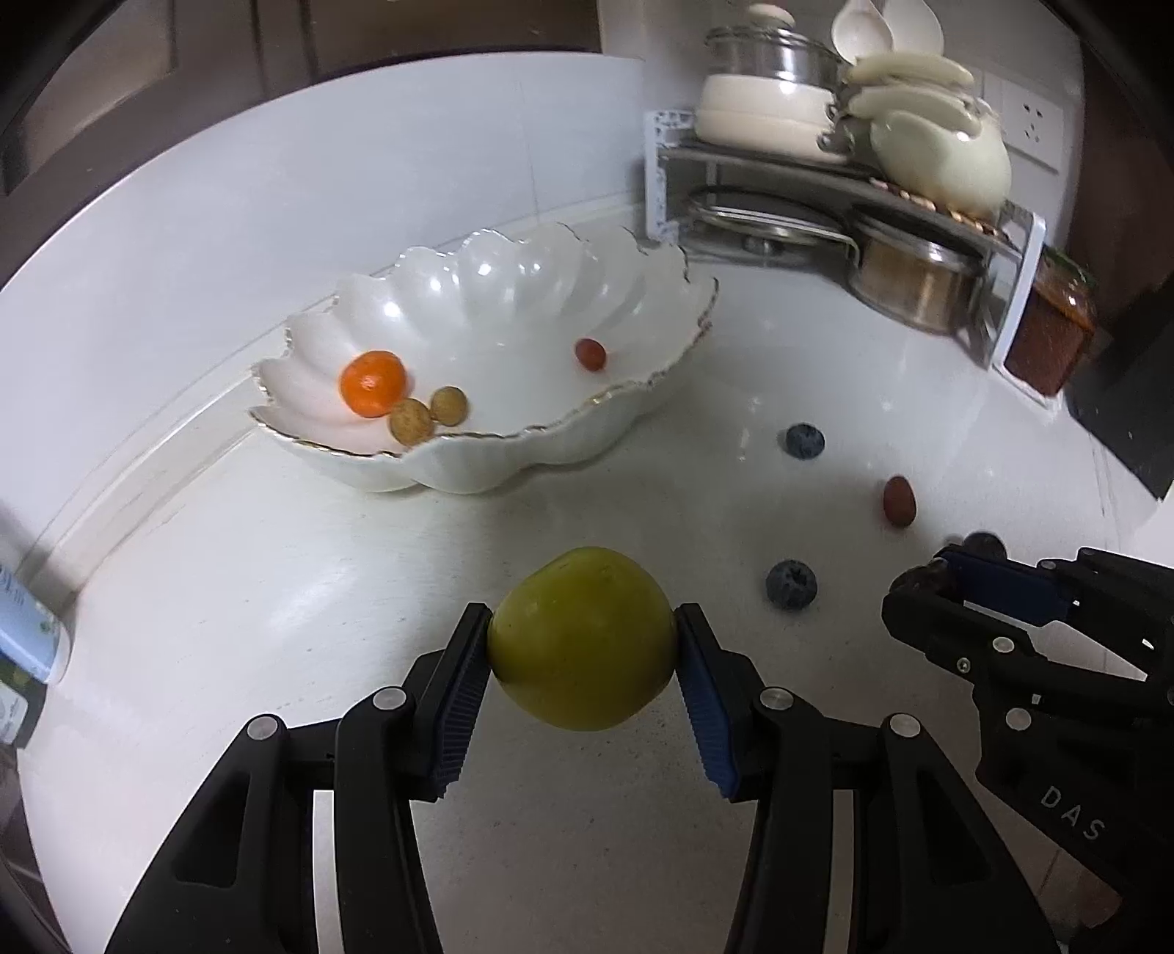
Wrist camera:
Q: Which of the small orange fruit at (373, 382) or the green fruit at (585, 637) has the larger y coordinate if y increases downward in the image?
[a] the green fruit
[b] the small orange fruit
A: [a]
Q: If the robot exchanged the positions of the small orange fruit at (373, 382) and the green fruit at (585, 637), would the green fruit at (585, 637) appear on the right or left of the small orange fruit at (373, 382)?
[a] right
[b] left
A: [b]
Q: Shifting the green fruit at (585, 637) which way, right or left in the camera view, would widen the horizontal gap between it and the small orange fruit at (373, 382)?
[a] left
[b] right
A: [b]
